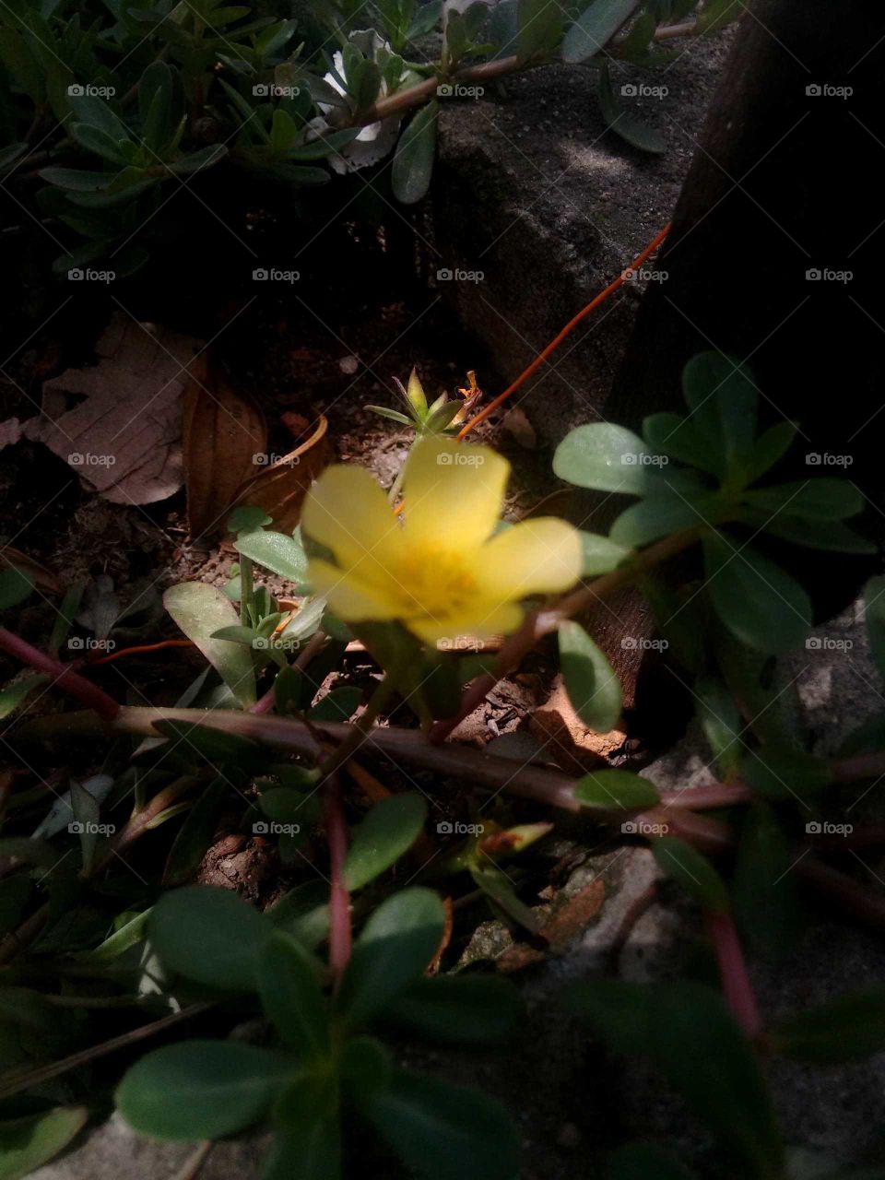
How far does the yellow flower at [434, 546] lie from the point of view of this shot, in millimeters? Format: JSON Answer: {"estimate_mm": 121}
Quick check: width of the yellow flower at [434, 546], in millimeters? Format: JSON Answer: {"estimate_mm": 27}
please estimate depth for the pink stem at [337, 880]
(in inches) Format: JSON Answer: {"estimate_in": 4.8}
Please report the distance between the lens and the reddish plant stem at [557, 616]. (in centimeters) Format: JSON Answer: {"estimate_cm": 12.3}
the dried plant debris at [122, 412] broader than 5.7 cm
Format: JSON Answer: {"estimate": false}
